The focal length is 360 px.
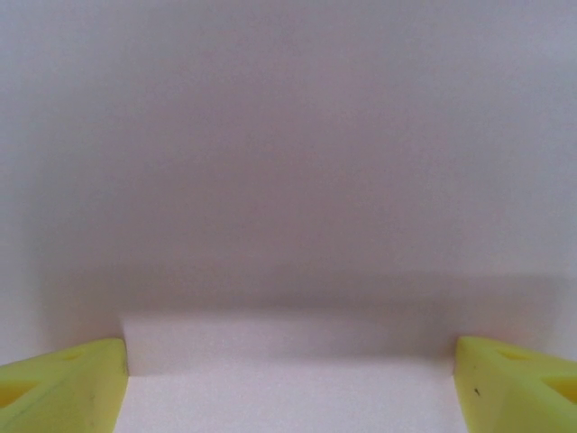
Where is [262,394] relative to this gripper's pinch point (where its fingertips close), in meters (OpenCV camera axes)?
(-0.008, 0.012, 0.003)

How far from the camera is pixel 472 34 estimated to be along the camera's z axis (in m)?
0.071

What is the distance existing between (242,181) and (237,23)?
0.105ft

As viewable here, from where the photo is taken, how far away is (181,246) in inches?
3.31

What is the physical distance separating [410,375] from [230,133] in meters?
0.078

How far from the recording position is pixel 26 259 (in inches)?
3.34

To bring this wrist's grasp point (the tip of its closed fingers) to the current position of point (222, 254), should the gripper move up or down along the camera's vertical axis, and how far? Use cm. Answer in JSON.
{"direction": "up", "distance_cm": 2.7}

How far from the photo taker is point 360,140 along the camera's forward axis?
7.7cm

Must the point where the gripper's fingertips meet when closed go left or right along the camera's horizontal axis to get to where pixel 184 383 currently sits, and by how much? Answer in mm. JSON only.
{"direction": "left", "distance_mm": 29}

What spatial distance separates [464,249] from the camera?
0.085 meters

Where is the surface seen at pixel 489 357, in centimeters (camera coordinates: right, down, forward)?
(4.4, 3.0, 7.7)

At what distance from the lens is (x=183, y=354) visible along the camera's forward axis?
9.3 cm

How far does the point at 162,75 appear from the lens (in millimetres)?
73

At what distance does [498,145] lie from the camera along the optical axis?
0.255 feet

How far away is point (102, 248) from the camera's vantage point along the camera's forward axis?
0.084 metres

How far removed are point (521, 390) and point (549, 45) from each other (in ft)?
0.226

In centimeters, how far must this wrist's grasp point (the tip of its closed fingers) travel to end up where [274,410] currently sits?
1.9

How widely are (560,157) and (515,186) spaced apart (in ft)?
0.037

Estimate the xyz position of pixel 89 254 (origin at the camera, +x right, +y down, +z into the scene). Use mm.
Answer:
(-48, 8, 85)

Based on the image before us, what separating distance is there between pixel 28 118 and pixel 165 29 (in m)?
0.036

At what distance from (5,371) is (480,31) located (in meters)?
0.119

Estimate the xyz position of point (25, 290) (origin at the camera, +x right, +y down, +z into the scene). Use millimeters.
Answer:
(-65, 18, 87)
